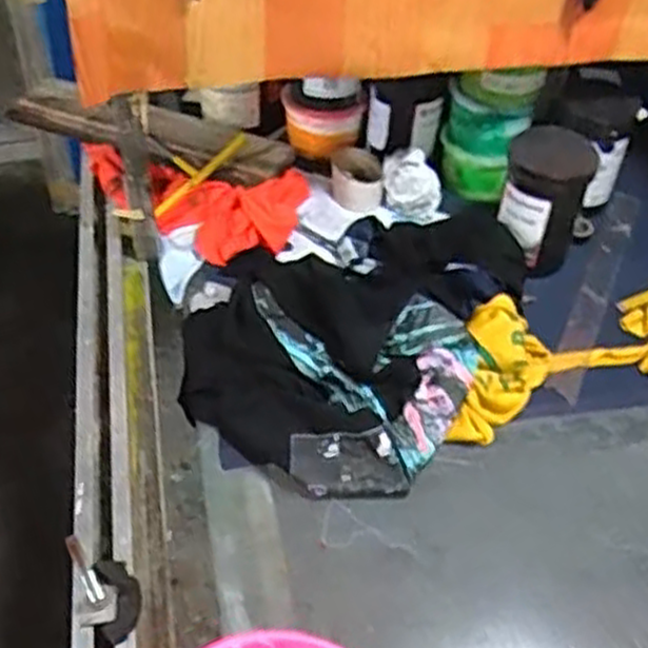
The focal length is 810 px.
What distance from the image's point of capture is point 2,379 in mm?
1946

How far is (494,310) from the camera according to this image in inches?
36.20

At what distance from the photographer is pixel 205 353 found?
3.057ft

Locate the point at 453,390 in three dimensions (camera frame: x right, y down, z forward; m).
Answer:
(0.137, 0.070, 0.854)

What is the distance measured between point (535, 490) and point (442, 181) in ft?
1.64

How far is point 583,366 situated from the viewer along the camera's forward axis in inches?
36.87

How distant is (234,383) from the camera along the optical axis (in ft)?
2.87

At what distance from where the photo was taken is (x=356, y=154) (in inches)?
45.81

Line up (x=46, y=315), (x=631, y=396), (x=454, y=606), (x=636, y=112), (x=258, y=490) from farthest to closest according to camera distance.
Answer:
1. (x=46, y=315)
2. (x=636, y=112)
3. (x=631, y=396)
4. (x=258, y=490)
5. (x=454, y=606)

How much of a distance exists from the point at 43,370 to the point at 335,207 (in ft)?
3.64

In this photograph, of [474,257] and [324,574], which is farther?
[474,257]

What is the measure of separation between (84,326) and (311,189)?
393 mm

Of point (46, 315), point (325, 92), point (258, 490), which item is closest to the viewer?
point (258, 490)

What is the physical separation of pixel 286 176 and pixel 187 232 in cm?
15.7

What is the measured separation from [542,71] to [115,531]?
74.0 centimetres

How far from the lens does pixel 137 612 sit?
26.54 inches

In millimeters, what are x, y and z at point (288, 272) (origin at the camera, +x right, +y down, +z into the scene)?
(-42, -60, 958)

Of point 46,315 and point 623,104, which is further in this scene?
point 46,315

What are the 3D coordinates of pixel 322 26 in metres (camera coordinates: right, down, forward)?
(-0.001, -0.317, 0.886)

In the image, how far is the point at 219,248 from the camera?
41.43 inches

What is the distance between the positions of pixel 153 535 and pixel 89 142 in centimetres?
66.5

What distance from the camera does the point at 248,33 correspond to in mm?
880

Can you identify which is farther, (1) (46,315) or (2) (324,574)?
(1) (46,315)
